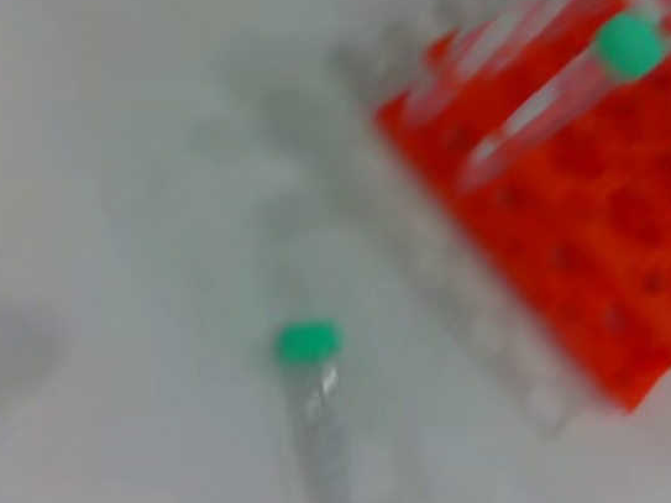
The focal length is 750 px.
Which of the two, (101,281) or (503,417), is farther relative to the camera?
(503,417)

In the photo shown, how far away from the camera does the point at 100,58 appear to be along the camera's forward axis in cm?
28.6

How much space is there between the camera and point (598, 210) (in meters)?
0.290

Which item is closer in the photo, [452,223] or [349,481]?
[349,481]

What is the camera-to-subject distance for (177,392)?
10.09 inches

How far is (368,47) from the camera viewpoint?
0.340 m

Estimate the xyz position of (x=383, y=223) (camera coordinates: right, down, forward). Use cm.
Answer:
(2.0, -1.2, 31.1)

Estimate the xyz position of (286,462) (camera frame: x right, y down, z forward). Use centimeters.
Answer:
(-1.7, 7.4, 26.3)

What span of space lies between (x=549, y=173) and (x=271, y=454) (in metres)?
0.146

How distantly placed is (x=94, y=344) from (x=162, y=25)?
13.2 cm

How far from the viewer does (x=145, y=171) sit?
27.7cm

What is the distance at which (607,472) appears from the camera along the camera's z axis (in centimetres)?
31.5

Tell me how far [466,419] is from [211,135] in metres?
0.149

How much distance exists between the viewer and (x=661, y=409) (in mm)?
337

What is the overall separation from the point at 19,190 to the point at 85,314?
0.159ft

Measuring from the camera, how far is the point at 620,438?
32.3 cm

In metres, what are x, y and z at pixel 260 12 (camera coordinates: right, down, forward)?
(-0.032, -0.102, 0.323)

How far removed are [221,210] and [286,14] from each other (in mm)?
101

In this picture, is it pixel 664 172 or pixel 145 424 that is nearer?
pixel 145 424

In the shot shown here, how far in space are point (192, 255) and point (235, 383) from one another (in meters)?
0.049

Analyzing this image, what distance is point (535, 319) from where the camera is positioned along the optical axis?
32.5cm
